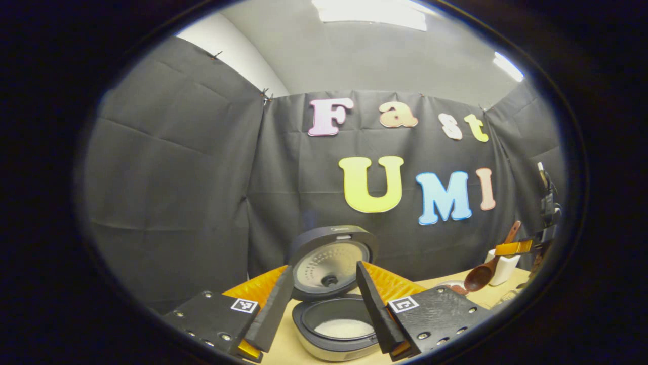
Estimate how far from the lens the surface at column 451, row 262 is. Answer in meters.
Approx. 0.622 m.
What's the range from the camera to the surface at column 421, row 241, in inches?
Approx. 27.8 in.
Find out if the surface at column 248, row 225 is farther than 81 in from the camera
No.
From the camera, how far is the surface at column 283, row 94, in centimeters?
Approx. 259.4 cm.
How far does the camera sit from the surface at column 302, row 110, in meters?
Approx. 1.042 m.
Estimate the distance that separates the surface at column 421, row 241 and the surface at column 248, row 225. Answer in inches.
Approx. 38.1 in.
